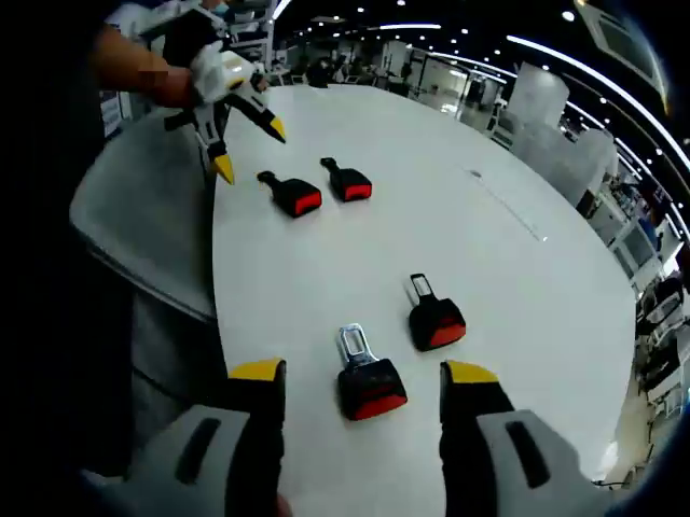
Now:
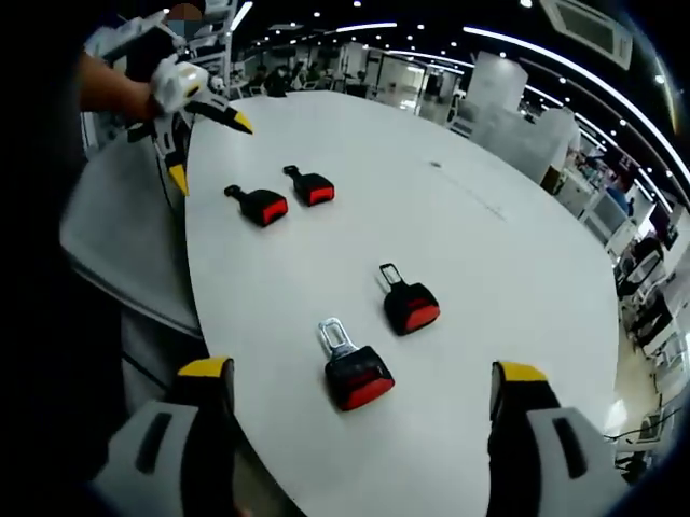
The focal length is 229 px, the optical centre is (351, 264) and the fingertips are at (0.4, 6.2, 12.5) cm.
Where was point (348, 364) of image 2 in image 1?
[364, 375]
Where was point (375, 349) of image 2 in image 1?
[394, 363]
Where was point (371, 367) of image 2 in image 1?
[387, 381]
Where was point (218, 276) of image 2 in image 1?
[243, 266]
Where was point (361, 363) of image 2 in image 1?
[377, 376]
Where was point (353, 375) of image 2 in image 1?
[366, 386]
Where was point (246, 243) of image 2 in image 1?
[275, 235]
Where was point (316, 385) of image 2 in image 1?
[328, 392]
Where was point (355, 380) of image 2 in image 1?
[368, 392]
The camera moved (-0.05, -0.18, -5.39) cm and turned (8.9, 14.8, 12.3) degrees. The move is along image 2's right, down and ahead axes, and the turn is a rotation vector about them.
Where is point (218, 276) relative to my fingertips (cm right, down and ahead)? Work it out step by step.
Same point in image 1: (243, 266)
Lens distortion: too large to triangulate
Depth by eye ≈ 25.0 cm
Right of the camera ≈ -16.6 cm
Down from the camera ≈ 1.5 cm
Offset = (right, down, depth) - fingertips = (-16.6, 1.5, 25.0) - (0.4, 6.2, 12.5) = (-17.0, -4.7, 12.5) cm
If I closed now, would that point be between the fingertips? no
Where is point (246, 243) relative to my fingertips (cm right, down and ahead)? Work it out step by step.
Same point in image 1: (275, 235)
Lens distortion: too large to triangulate
Depth by eye ≈ 29.1 cm
Right of the camera ≈ -14.5 cm
Down from the camera ≈ -2.8 cm
Offset = (right, down, depth) - fingertips = (-14.5, -2.8, 29.1) - (0.4, 6.2, 12.5) = (-14.9, -9.0, 16.6) cm
If I closed now, would that point be between the fingertips? no
